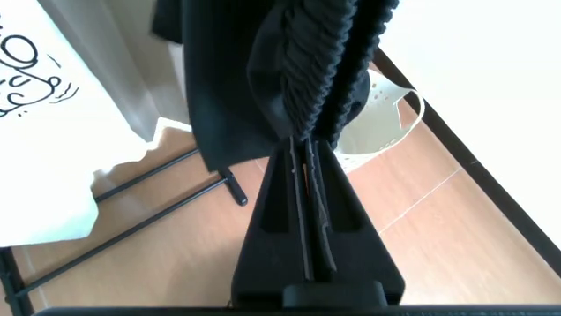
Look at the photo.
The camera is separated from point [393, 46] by 1.385 m.
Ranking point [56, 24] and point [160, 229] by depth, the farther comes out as point [160, 229].
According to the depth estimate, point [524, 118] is 1.067 m from the camera.
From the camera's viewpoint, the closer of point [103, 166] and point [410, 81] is point [103, 166].
